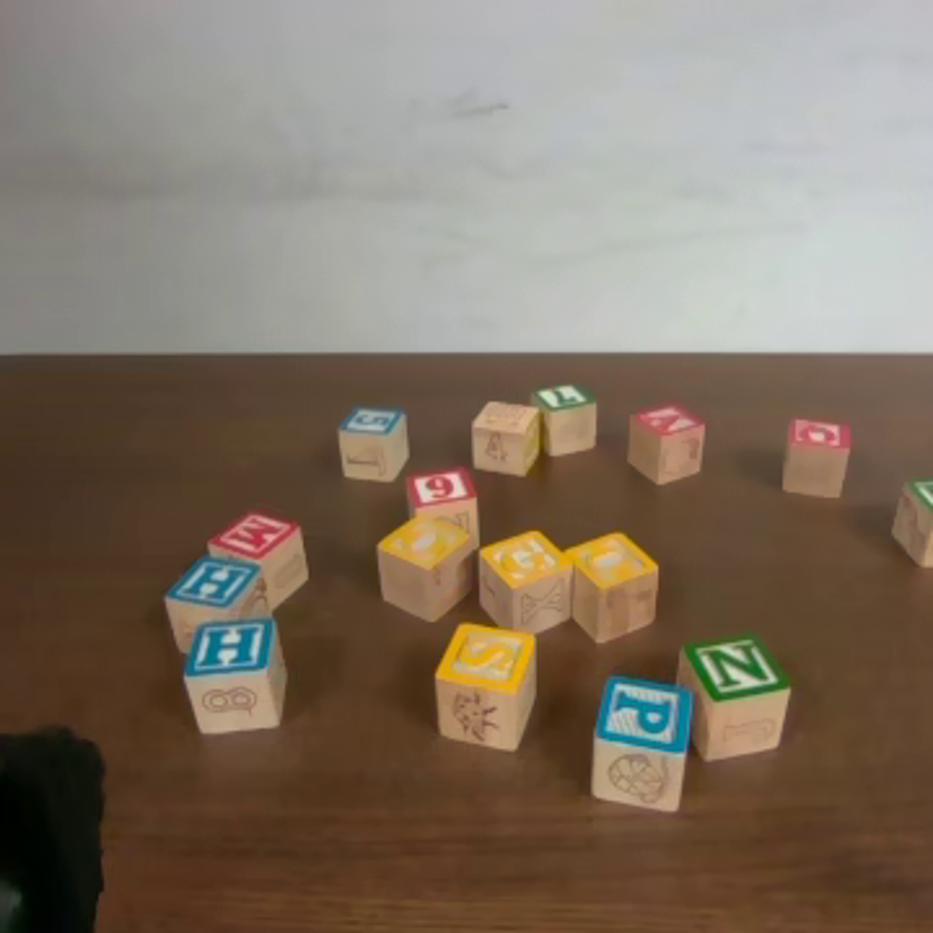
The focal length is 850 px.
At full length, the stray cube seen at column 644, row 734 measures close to 0.04m.
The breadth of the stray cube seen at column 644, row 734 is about 0.03m.
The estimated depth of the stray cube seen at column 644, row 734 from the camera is 0.28m.
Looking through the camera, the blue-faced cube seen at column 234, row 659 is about 0.31m away.
